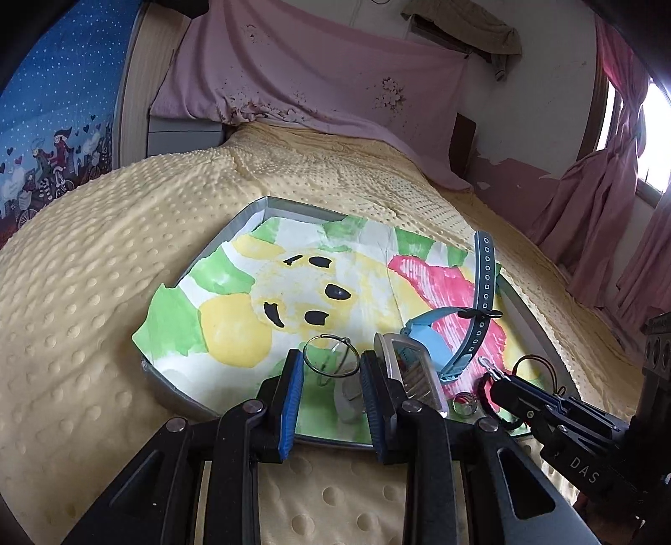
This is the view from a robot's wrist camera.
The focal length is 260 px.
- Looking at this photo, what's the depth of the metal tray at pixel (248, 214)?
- 24.0 centimeters.
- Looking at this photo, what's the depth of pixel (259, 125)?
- 91.8 centimeters.
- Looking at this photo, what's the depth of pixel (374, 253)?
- 29.0 centimeters.
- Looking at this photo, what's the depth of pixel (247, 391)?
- 12.6 centimeters.
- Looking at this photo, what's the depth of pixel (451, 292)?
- 28.4 centimeters.
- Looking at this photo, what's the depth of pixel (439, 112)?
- 121.0 centimeters.
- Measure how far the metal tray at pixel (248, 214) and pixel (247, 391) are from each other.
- 17.7 centimeters.
